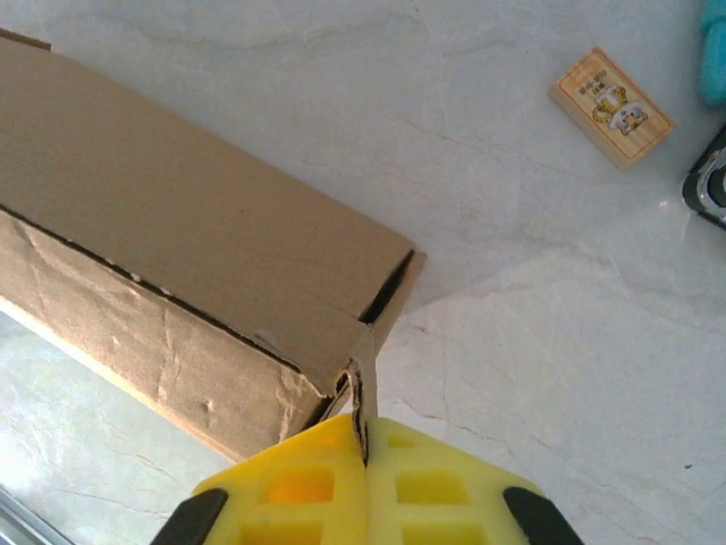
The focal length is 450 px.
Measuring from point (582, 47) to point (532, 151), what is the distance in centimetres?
6.2

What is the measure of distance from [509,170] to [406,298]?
0.10 meters

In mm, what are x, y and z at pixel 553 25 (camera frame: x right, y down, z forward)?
(110, -140, 248)

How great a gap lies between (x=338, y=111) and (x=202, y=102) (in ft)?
0.30

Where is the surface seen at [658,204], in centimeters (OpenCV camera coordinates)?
(16.6, -3.8, 24.3)

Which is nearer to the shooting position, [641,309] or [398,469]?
[398,469]

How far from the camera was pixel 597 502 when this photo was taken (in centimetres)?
25.8

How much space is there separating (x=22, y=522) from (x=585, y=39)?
50.7 cm

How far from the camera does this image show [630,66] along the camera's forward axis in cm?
24.2

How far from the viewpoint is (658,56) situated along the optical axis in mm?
239

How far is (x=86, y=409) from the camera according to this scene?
0.32 m

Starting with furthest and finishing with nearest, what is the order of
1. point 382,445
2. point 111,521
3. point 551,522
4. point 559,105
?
point 111,521
point 559,105
point 382,445
point 551,522

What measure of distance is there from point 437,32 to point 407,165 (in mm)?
79

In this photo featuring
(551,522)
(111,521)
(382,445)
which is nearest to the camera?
(551,522)

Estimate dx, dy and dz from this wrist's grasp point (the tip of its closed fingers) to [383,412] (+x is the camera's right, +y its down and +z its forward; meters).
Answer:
(0.015, 0.052, 0.186)

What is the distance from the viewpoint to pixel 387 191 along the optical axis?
0.890 feet

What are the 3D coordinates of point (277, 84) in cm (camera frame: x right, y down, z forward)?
(-5.1, -12.0, 28.1)

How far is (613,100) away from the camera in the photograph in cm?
23.2

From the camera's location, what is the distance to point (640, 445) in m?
0.25

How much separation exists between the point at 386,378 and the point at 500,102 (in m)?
0.18

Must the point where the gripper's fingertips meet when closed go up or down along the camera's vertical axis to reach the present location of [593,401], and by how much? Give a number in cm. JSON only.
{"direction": "down", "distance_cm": 3.8}

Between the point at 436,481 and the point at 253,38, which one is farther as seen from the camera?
the point at 253,38

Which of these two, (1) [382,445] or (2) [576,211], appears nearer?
(1) [382,445]

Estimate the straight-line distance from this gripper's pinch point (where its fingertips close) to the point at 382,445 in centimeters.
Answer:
1.7

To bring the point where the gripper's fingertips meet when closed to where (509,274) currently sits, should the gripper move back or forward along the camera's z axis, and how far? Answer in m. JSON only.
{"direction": "forward", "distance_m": 0.168}

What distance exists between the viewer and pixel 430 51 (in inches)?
10.31

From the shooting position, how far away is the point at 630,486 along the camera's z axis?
10.01 inches
